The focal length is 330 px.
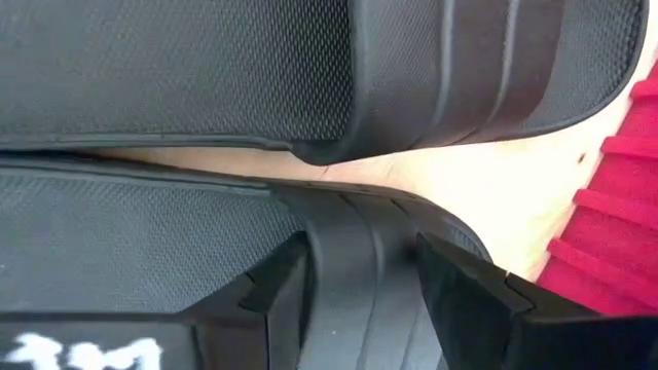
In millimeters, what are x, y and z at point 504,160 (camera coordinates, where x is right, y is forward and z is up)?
(88, 167, 13)

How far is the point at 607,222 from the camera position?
174mm

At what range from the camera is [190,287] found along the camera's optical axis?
0.10 metres

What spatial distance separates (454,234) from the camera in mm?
120

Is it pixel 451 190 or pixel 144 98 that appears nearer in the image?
pixel 144 98

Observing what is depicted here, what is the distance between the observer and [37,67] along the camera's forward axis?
0.262 feet

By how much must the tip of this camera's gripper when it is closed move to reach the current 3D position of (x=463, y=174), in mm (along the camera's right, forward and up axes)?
(54, 53, 25)

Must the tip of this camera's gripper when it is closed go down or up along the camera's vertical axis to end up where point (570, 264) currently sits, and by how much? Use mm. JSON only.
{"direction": "down", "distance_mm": 25}

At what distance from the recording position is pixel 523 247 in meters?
0.19

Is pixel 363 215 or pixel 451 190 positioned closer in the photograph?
pixel 363 215

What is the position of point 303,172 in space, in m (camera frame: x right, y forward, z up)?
(-0.011, 0.138, 0.006)

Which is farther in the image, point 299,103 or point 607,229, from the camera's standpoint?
point 607,229

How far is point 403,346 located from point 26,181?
4.82 inches

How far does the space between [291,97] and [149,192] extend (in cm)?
5.3

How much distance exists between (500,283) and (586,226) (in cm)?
15.8

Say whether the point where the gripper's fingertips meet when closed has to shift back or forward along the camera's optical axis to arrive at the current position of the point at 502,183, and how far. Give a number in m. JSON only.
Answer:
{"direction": "forward", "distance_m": 0.062}

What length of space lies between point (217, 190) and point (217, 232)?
0.01m

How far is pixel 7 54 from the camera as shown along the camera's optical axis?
3.07 inches

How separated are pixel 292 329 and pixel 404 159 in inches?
3.79

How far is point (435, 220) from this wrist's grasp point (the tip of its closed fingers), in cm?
2.9

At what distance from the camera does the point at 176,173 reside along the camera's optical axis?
4.09 inches

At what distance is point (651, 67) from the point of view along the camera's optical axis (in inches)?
6.91

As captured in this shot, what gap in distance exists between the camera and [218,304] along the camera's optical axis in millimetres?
59

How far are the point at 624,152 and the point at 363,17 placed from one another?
0.594 feet

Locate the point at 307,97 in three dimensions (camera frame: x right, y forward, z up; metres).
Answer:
(-0.006, 0.088, 0.024)
